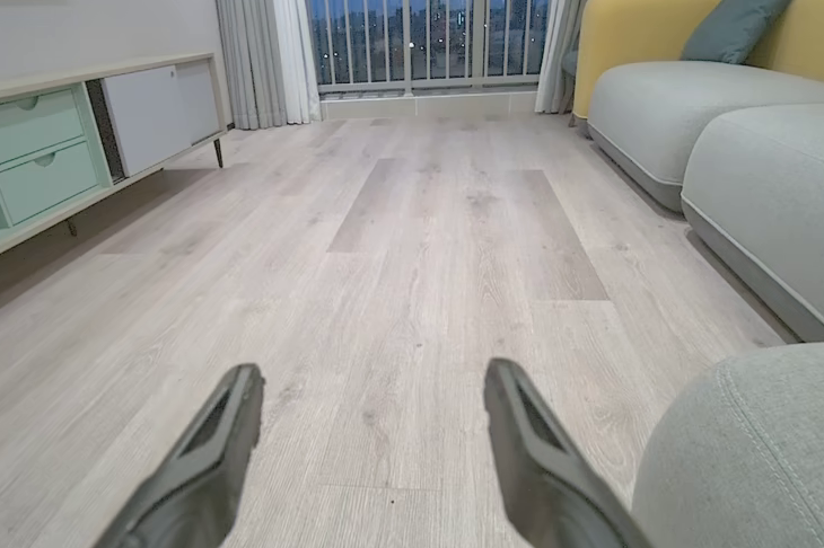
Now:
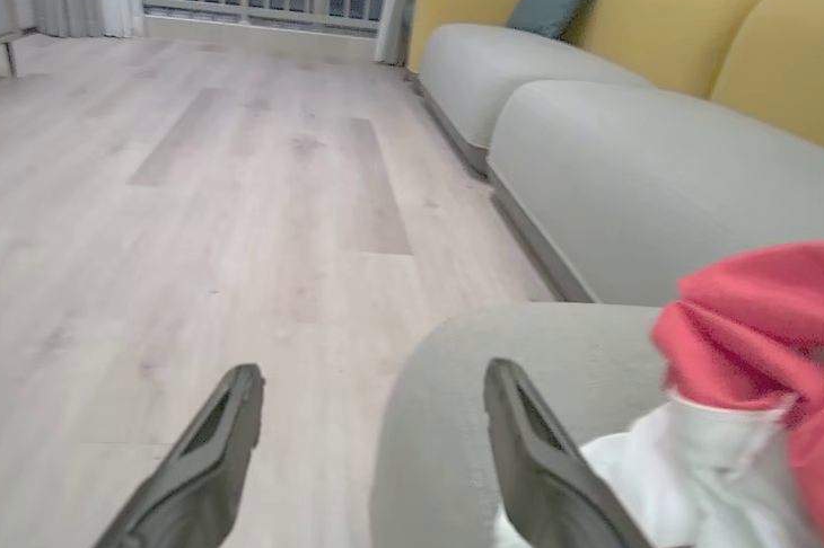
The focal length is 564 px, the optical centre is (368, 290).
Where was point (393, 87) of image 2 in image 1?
[559, 135]
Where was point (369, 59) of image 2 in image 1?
[530, 111]
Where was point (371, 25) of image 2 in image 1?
[531, 79]
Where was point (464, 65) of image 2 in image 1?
[641, 105]
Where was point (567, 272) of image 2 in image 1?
[799, 308]
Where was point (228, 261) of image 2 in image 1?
[427, 316]
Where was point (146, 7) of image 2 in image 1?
[322, 94]
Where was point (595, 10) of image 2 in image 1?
[785, 29]
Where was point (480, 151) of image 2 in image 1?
[671, 189]
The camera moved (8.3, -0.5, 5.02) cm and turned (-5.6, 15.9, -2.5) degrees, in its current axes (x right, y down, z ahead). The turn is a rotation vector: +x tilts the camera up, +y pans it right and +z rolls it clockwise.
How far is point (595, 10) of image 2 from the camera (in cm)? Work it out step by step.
Same point in image 1: (785, 29)
Lens distortion: too large to triangulate
Depth ≈ 230.0 cm
